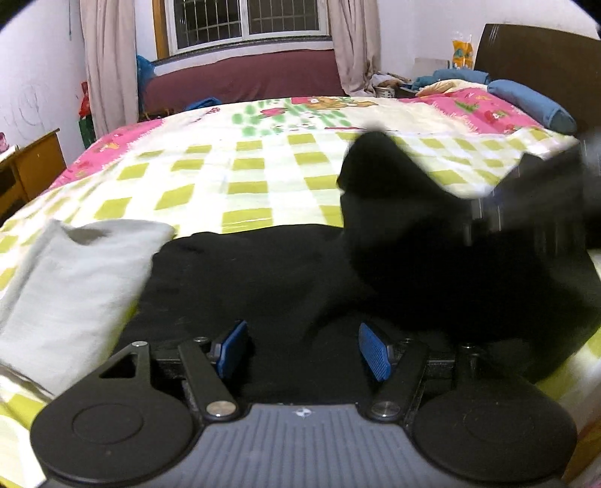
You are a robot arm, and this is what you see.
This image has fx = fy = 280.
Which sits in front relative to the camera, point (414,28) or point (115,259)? point (115,259)
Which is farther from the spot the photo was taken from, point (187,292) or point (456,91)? point (456,91)
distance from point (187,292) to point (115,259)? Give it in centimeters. around 14.1 cm
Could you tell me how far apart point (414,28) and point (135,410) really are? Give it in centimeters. around 288.7 cm
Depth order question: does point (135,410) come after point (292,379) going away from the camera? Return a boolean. false
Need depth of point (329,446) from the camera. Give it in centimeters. around 4.8 cm
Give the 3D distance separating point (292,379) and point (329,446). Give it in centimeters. around 8.6 cm
